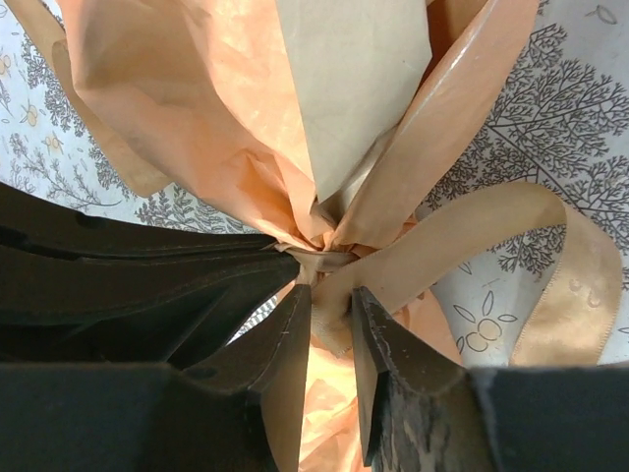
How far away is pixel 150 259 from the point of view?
138mm

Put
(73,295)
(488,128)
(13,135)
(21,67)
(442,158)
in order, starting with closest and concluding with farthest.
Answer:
1. (73,295)
2. (442,158)
3. (488,128)
4. (21,67)
5. (13,135)

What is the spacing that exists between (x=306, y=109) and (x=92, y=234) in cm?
7.5

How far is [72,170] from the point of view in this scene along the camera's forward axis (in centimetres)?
29.7

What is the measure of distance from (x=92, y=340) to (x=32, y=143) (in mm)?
258

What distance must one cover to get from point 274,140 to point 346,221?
36 mm

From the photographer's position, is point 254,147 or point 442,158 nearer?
point 442,158

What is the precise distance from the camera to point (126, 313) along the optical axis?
4.62 inches

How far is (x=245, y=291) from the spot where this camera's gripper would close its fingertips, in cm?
3.4

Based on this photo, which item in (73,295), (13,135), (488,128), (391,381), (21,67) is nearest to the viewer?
(391,381)

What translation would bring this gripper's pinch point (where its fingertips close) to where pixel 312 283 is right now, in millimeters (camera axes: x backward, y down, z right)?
(-15, -2, -7)

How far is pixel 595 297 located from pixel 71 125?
31.0cm

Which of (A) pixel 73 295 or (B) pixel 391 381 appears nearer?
(B) pixel 391 381

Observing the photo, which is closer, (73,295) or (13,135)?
(73,295)

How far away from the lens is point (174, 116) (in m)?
0.159

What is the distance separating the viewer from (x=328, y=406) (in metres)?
0.180

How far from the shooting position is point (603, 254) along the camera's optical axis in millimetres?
139

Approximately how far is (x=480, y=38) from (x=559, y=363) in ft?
0.387

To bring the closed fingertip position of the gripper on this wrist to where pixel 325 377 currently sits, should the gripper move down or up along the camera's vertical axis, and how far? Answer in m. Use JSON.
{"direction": "down", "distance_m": 0.039}

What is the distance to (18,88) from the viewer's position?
0.310 meters

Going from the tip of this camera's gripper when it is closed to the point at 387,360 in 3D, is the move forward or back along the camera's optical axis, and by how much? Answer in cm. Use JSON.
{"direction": "back", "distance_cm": 6.9}

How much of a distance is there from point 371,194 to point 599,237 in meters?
0.080

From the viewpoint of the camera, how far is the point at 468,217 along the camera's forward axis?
14.7 centimetres

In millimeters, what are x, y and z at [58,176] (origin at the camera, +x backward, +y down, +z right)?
(-307, -42, -181)

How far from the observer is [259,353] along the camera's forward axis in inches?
3.33

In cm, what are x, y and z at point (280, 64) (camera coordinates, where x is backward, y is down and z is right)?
(-10.3, -4.1, -0.8)

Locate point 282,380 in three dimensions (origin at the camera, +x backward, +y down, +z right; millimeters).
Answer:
(-80, 27, -6)
